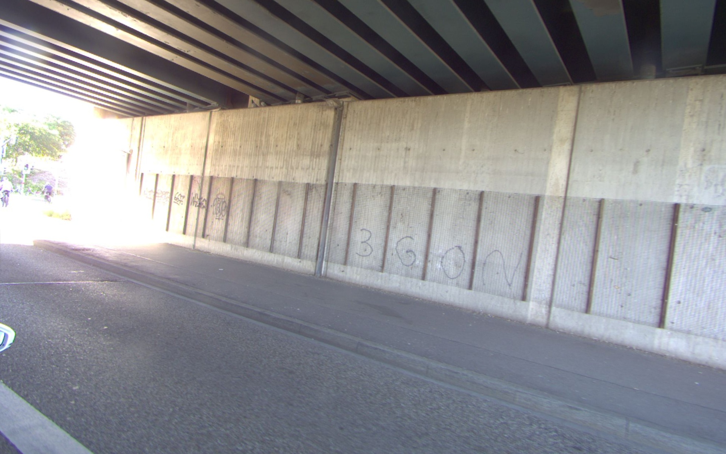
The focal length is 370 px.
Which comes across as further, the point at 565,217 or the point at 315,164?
the point at 315,164

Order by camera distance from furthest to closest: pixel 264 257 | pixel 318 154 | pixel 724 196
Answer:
1. pixel 264 257
2. pixel 318 154
3. pixel 724 196

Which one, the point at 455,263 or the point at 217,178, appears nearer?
the point at 455,263

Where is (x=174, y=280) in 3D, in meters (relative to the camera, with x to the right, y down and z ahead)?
(-3.81, 0.83, 7.48)

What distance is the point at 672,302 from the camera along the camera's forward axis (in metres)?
6.13

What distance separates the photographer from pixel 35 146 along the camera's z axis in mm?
53329

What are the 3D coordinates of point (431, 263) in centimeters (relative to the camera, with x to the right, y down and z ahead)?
(148, 56, 828)

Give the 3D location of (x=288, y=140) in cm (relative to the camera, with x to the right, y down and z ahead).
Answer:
(-219, -266, 1071)

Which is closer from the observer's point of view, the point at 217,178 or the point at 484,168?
the point at 484,168

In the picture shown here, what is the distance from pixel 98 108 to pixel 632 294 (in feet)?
66.3

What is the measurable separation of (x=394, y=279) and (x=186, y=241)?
810 centimetres

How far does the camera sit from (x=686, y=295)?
604cm

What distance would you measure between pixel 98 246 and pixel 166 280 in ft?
16.9

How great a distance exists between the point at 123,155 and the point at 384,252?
12574 mm

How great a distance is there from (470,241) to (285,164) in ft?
18.8

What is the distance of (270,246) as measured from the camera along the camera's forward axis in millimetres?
10813

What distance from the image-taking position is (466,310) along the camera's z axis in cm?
773

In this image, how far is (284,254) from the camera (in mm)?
10548

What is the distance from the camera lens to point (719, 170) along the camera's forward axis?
5935 millimetres

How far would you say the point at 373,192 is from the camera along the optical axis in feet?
30.0

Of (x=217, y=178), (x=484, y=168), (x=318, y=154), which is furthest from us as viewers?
(x=217, y=178)

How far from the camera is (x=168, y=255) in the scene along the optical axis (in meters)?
10.6

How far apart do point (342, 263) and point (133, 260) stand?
5066 mm
